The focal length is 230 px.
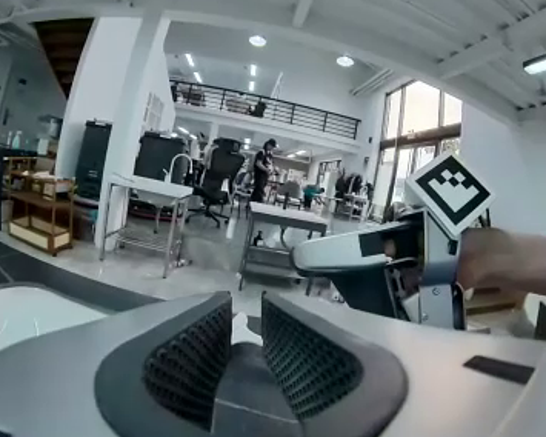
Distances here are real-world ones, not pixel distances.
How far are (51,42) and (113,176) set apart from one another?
285.6cm

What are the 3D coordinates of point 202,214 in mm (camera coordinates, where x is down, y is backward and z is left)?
(-39, -3201, 995)

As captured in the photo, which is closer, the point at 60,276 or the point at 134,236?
the point at 60,276

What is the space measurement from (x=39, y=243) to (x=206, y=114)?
4.021m

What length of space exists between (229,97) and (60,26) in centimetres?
349.0

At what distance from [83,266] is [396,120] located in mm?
6395

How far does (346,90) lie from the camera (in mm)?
4536

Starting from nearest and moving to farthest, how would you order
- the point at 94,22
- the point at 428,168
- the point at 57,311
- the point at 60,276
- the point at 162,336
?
the point at 162,336, the point at 428,168, the point at 57,311, the point at 60,276, the point at 94,22

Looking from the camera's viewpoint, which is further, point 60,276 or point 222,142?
point 222,142

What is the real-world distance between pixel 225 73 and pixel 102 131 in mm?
3470

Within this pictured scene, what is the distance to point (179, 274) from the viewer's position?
6.983 feet

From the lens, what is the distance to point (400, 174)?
5.173 meters

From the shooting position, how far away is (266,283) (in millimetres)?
2456

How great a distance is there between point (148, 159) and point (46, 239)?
136.6cm

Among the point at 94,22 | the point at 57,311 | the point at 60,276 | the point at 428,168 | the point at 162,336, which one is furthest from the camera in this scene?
the point at 94,22

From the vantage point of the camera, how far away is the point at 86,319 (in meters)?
0.348

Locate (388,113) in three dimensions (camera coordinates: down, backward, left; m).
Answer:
(-2.499, -5.132, -2.915)

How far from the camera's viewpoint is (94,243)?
2072 mm

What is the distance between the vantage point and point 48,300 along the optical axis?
33.5cm

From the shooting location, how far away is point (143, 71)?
5.954 ft

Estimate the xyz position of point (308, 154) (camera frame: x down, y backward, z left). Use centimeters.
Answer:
(-137.1, -492.7, -78.8)

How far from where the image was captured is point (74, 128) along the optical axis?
2.034 m

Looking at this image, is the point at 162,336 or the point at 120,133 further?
the point at 120,133
